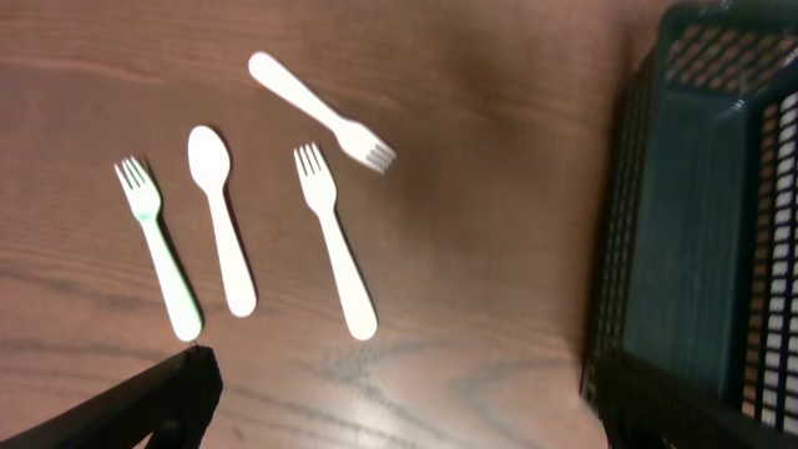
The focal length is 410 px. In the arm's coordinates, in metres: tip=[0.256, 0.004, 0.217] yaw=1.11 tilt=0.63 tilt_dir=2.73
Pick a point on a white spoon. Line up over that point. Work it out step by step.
White spoon: at (208, 157)
Spot straight below the gripper: (411, 317)
Error right in the picture ≈ -0.174 m
Error up in the picture ≈ 0.132 m
Picture right, in the arm's axes = (cos(yaw), sin(yaw)) = (cos(1.11), sin(1.11)) = (0.445, 0.896)
Picture up, in the arm's axes = (-sin(yaw), cos(yaw)) = (-0.896, 0.445)
Move = error right × picture right + error up × picture up = -0.174 × (0.445, 0.896) + 0.132 × (-0.896, 0.445) = (-0.196, -0.097) m
Goal = tip + move = (0.256, 0.004) + (-0.196, -0.097) = (0.060, -0.093) m
Distance to move = √((-0.196)² + (-0.097)²) = 0.219 m
Lined up before the move (within 0.02 m)? 0.219 ≥ 0.02, so no
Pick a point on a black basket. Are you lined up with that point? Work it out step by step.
Black basket: at (688, 311)
Spot straight below the gripper: (411, 317)
Error right in the picture ≈ 0.212 m
Error up in the picture ≈ 0.006 m
Picture right, in the arm's axes = (cos(yaw), sin(yaw)) = (cos(1.11), sin(1.11)) = (0.445, 0.896)
Picture up, in the arm's axes = (-sin(yaw), cos(yaw)) = (-0.896, 0.445)
Move = error right × picture right + error up × picture up = 0.212 × (0.445, 0.896) + 0.006 × (-0.896, 0.445) = (0.089, 0.193) m
Goal = tip + move = (0.256, 0.004) + (0.089, 0.193) = (0.345, 0.197) m
Distance to move = √(0.089² + 0.193²) = 0.213 m
Lined up (within 0.02 m)? 0.213 ≥ 0.02, so no
